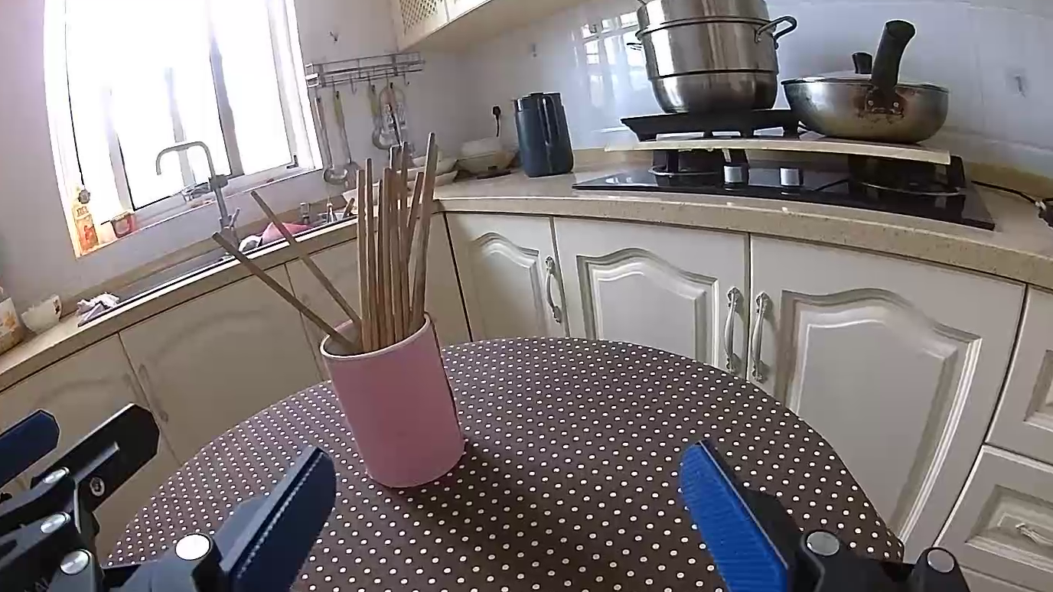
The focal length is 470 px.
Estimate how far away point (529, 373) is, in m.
0.459
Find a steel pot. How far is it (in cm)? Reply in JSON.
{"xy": [706, 43], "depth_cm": 70.4}
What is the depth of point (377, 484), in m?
0.337
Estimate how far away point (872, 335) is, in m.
0.484
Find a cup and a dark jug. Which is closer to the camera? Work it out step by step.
Cup: at (396, 398), depth ≈ 30.4 cm
Dark jug: at (545, 146), depth ≈ 122.3 cm
Comparison: 30.4 < 122.3
Answer: cup
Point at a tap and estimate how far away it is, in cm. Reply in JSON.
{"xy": [213, 184], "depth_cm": 119.1}
